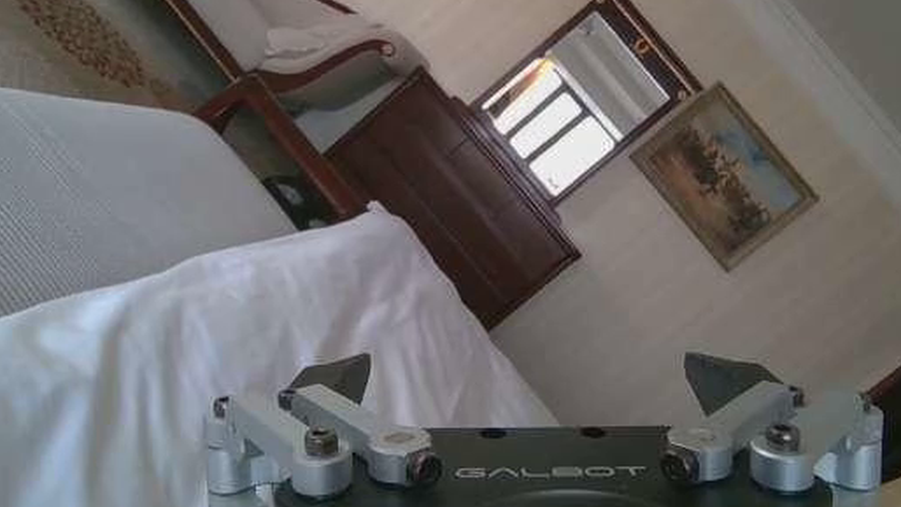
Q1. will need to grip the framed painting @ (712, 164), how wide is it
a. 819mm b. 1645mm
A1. a.

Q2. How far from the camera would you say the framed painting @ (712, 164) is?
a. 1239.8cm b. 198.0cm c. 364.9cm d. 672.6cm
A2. c.

